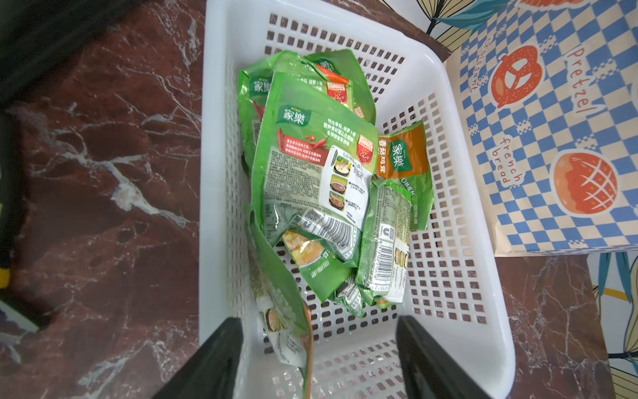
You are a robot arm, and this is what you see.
Suppose the image were accidentally flipped top-to-bottom. On which side of centre would the white perforated basket at (x=453, y=300) then be, left or right? right
Which edge of the photo, left or right, is the white perforated basket at (x=453, y=300) farther from? left
